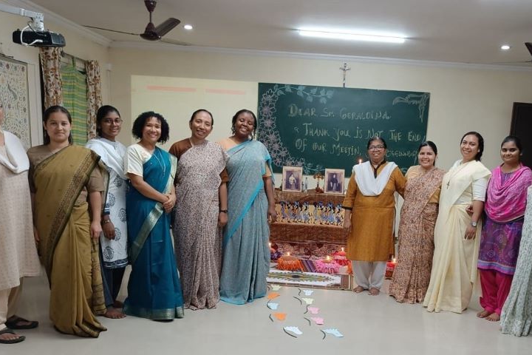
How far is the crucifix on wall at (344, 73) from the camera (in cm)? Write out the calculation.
Endpoints: (342, 63), (346, 87)
Real size ≈ 35.7 cm
Apparent size = √((346 - 342)² + (87 - 63)²) = 24 px
Focal length ≈ 410 px
Depth = focal length · real size / apparent size = 410 · 35.7 / 24 = 609.9 cm
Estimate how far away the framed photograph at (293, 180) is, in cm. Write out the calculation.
Endpoints: (292, 166), (292, 191)
Real size ≈ 29.0 cm
Apparent size = 191 - 166 = 25 px
Depth = focal length · real size / apparent size = 410 · 29.0 / 25 = 475.6 cm
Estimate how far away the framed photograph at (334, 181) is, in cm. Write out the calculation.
Endpoints: (334, 168), (334, 193)
Real size ≈ 29.5 cm
Apparent size = 193 - 168 = 25 px
Depth = focal length · real size / apparent size = 410 · 29.5 / 25 = 483.8 cm
